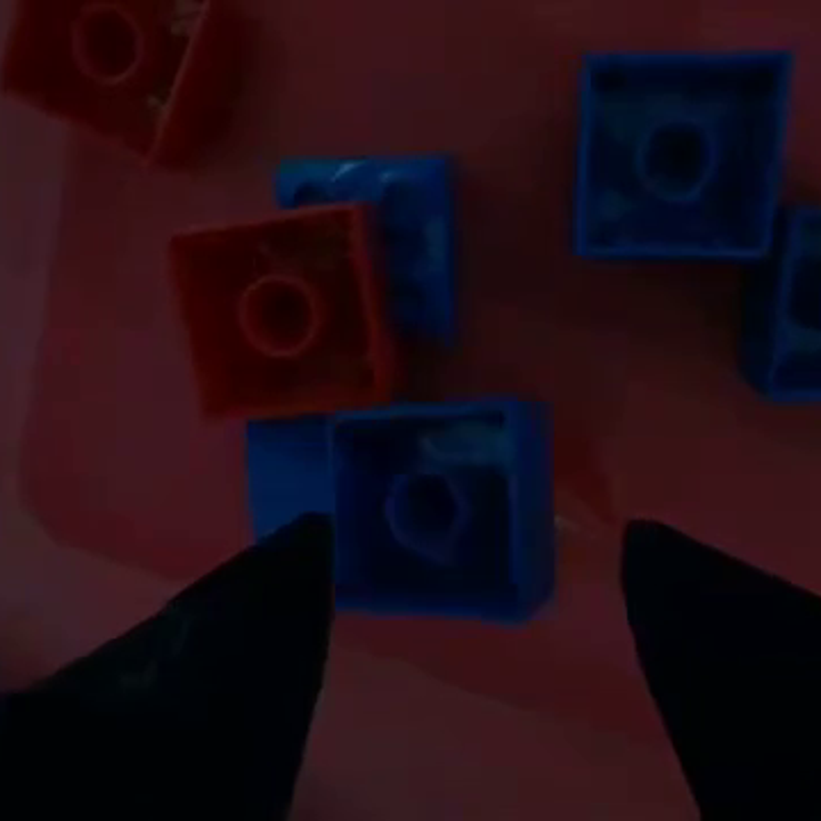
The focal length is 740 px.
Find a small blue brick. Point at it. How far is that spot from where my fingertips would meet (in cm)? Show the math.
Where the fingertips would meet: at (487, 540), depth ≈ 10.9 cm
Small blue brick: at (685, 112), depth ≈ 12.1 cm
Forward = object depth - fingertip depth = 12.1 - 10.9 = 1.2 cm
Right of the fingertips ≈ 3.4 cm
Down from the fingertips ≈ -6.8 cm
Total distance = sqrt(forward^2 + right^2 + down^2) = sqrt(1.2^2 + 3.4^2 + (-6.8)^2) = 7.7 cm
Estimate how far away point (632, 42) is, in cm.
13.6
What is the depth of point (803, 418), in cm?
15.0
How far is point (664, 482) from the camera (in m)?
0.158
